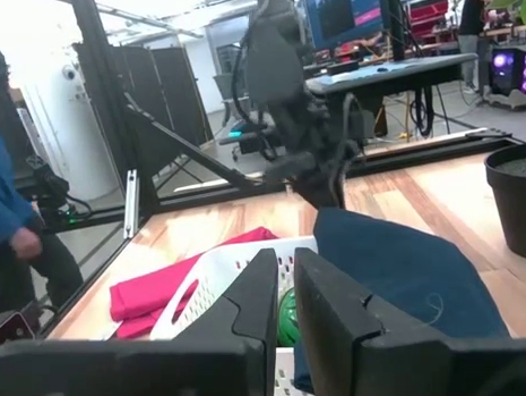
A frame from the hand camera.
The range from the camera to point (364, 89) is 45.6 inches.
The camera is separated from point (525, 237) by 15.3 inches.
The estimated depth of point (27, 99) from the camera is 123.0 inches.
